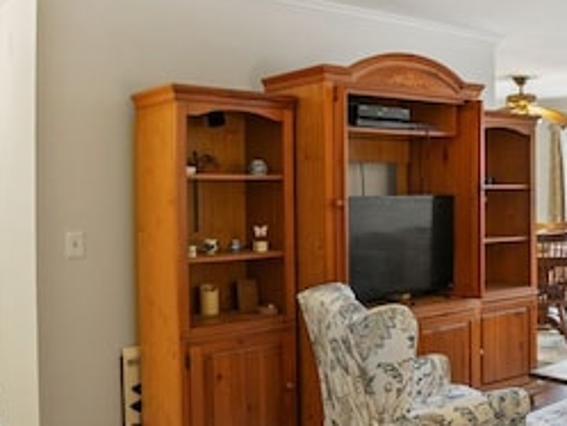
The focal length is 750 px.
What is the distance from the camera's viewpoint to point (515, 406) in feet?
9.34

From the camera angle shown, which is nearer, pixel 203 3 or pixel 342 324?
pixel 342 324

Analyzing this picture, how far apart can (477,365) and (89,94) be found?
2.60 m

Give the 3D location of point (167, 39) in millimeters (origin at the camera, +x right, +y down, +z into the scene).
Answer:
(-589, -910, 3995)

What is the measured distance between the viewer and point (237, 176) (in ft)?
12.3

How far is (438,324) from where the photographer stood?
13.5 feet

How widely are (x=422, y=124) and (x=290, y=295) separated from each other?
138 centimetres

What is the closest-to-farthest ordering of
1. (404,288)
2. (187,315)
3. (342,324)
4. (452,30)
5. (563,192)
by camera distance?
(342,324) < (187,315) < (404,288) < (452,30) < (563,192)

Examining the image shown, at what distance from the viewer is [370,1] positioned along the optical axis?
14.4 feet

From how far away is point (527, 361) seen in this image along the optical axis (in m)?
4.65

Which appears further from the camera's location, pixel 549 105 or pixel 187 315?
pixel 549 105

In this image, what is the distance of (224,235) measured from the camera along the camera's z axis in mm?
4101

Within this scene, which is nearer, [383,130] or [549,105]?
[383,130]

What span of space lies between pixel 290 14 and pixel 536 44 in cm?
228

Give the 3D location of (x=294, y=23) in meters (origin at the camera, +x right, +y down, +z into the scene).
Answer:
(0.08, -1.12, 4.38)

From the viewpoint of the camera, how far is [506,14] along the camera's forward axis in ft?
15.2

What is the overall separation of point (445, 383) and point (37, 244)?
78.7 inches

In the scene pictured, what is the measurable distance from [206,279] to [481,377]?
68.1 inches

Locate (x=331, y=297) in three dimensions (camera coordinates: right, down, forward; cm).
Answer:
(20, 33, 301)

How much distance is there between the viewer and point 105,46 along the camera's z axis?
383 centimetres

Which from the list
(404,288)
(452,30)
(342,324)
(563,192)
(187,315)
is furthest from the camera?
(563,192)

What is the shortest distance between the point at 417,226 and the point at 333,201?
775 mm

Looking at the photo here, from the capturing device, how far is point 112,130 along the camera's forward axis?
3878mm
